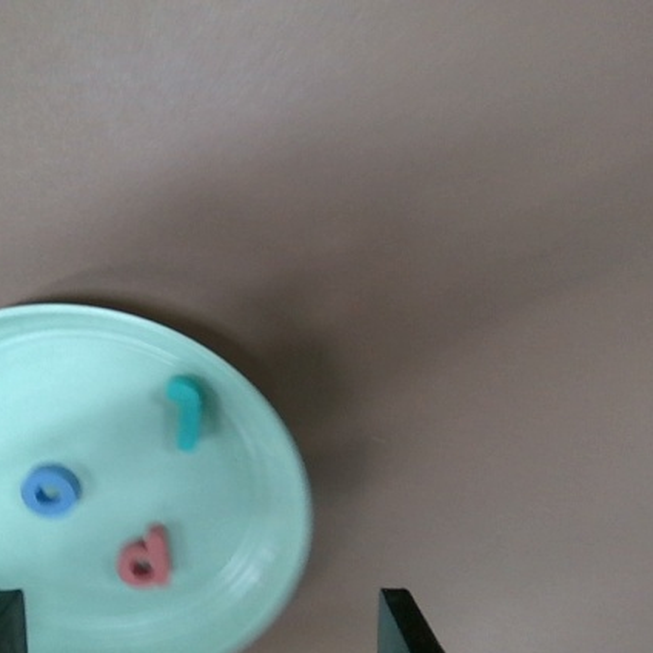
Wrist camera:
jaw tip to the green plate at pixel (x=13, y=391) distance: 13.8 cm
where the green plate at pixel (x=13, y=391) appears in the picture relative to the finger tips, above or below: above
